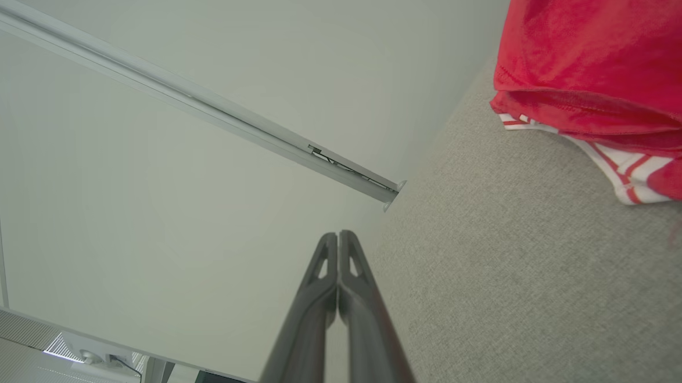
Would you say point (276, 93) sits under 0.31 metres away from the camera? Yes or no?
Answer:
no
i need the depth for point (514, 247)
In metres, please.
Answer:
0.202 metres
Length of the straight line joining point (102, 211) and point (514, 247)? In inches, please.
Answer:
40.6 inches
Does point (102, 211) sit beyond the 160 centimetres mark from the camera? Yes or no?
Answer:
no
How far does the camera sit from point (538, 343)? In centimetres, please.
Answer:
15.9 centimetres
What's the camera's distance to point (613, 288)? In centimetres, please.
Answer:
14.1 centimetres
